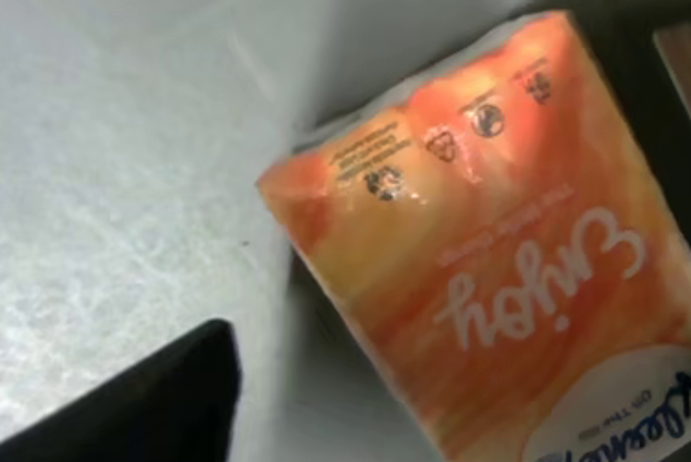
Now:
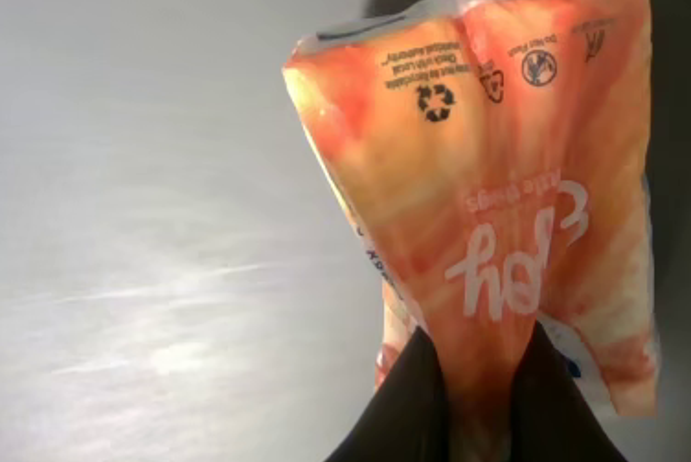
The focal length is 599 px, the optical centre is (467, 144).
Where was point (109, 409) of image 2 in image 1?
out of view
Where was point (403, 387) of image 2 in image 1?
on the gripper
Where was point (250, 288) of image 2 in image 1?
[27, 317]
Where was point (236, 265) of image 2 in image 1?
[13, 292]
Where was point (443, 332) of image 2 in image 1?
moved
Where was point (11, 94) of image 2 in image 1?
out of view
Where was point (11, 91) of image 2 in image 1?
out of view
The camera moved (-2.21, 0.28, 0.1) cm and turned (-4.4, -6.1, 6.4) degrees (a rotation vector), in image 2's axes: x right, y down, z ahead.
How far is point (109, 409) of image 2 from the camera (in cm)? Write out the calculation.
In image 1: out of view, so can't triangulate
Estimated depth ≈ 11.8 cm
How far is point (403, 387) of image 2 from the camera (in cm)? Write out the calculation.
In image 1: it moves with the camera, so can't triangulate
Estimated depth ≈ 7.1 cm
